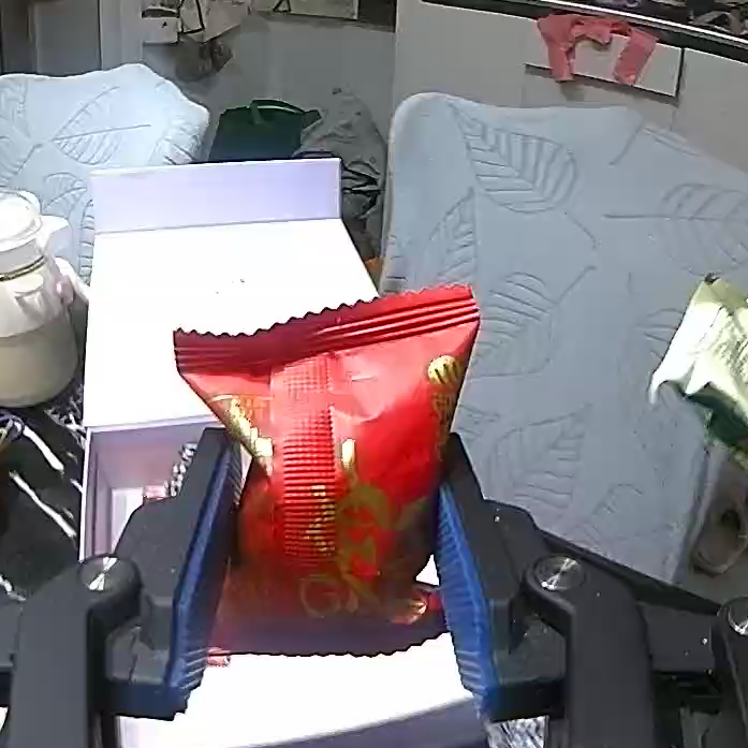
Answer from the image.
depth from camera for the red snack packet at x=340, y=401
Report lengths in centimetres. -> Approximately 10.1 centimetres.
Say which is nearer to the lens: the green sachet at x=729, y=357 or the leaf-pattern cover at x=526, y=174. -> The green sachet.
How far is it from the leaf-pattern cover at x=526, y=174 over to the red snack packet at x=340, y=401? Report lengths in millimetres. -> Approximately 576 millimetres.
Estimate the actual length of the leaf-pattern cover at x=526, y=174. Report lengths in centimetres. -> Approximately 11.3 centimetres.
